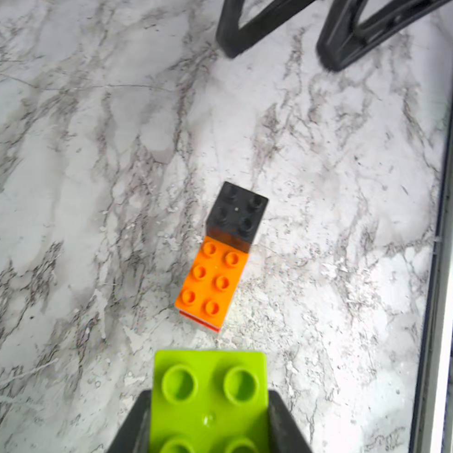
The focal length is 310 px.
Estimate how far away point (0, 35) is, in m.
0.428
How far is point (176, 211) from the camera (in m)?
0.343
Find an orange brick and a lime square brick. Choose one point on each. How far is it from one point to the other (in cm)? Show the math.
Orange brick: at (204, 298), depth ≈ 19.2 cm
Lime square brick: at (207, 450), depth ≈ 7.7 cm
Gap across the image ≈ 1.1 cm
Depth gap = 19.2 − 7.7 = 11.5 cm
Distance = √(gap across the image² + depth gap²) = √(1.1² + 11.5²) = 11.6 cm
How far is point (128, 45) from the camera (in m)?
0.427
